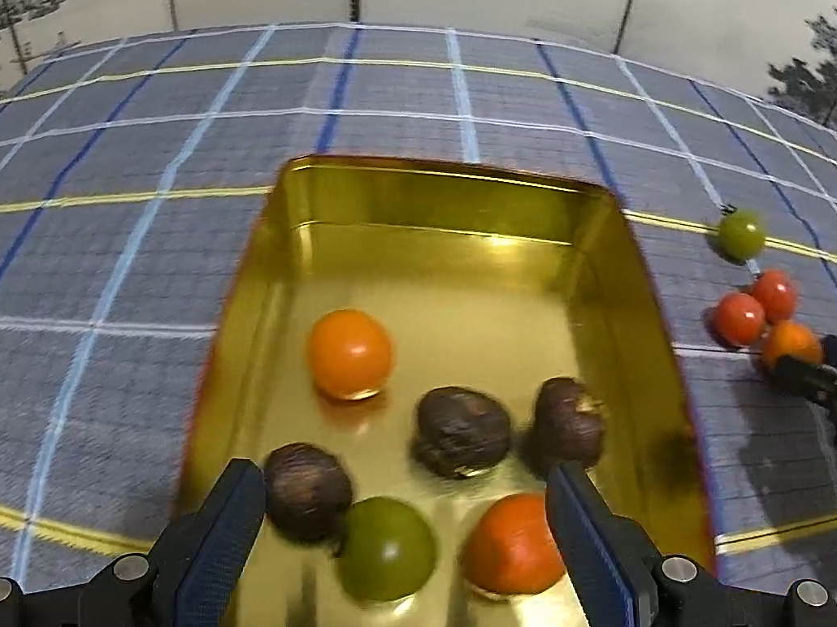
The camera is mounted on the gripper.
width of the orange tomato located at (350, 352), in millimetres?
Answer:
Somewhere near 36 mm.
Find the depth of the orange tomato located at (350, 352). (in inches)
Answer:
7.7 in from the camera.
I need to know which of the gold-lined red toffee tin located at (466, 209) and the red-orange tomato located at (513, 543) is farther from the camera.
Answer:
I think the gold-lined red toffee tin.
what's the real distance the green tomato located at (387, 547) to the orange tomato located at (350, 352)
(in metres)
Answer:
My estimate is 0.078 m.
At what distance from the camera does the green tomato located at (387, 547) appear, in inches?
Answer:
Roughly 5.8 in from the viewpoint.
